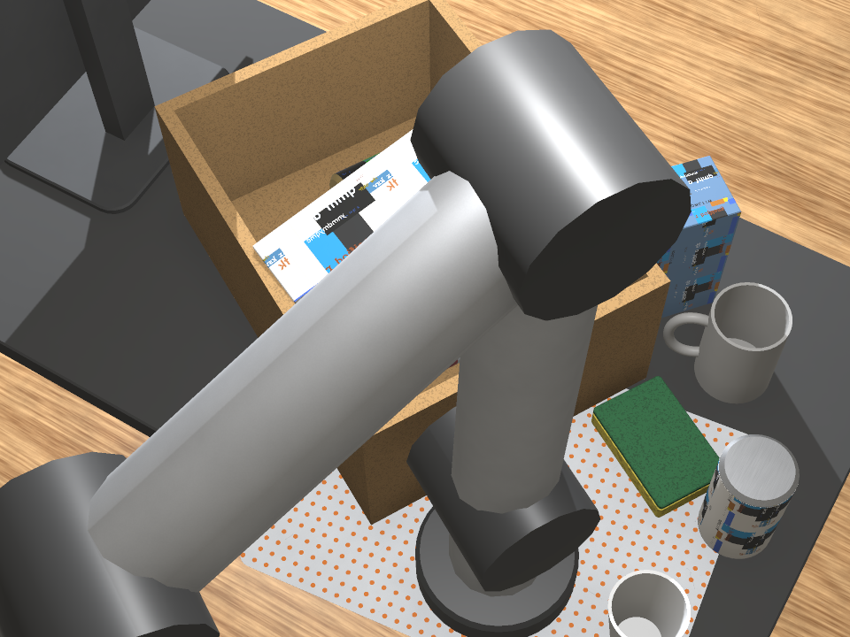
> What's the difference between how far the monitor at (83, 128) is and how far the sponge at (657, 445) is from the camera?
Just about 0.22m.
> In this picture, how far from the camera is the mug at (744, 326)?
Estimated at 1.35m.
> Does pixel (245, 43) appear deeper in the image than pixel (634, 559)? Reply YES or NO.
YES.
